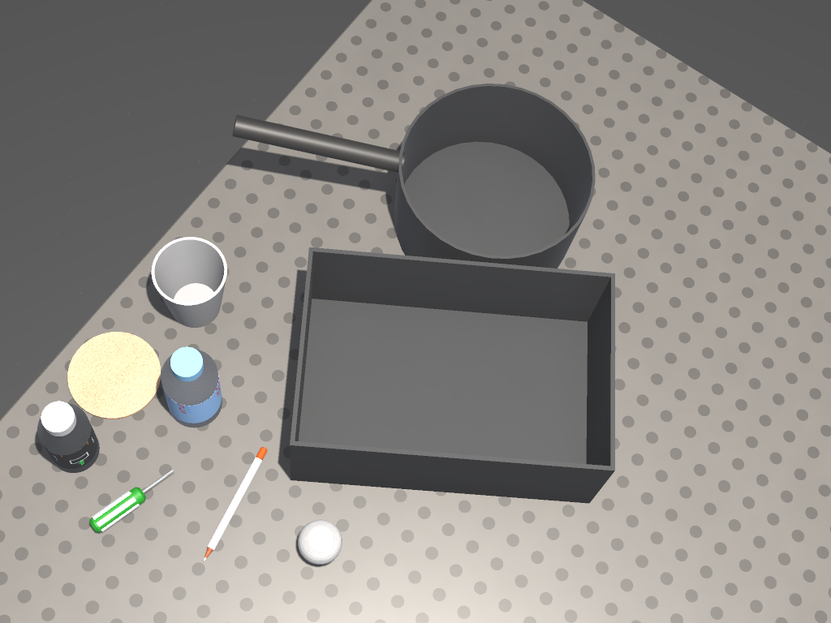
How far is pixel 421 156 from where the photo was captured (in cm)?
148.0

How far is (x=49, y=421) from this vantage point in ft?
4.08

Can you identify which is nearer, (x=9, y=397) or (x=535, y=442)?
(x=535, y=442)

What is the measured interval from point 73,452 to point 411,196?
1.491 ft

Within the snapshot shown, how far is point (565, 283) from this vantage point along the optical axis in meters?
1.35

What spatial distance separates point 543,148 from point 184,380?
1.563 feet

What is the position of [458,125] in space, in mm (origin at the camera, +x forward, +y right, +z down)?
(1468, 47, -201)

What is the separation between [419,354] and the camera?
55.41 inches

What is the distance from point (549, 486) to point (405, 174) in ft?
1.23

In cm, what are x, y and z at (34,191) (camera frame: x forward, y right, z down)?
(236.8, -66.4, -20.9)

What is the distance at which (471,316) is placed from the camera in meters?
1.43

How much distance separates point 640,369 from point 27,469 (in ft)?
2.07

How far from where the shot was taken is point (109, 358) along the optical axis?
1378 mm

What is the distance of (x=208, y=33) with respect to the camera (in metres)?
2.52

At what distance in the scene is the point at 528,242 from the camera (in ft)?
4.81

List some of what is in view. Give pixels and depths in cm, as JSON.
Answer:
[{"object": "pot", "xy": [473, 174], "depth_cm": 149.2}, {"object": "pen", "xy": [235, 501], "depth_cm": 132.9}]

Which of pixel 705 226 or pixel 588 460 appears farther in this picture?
pixel 705 226
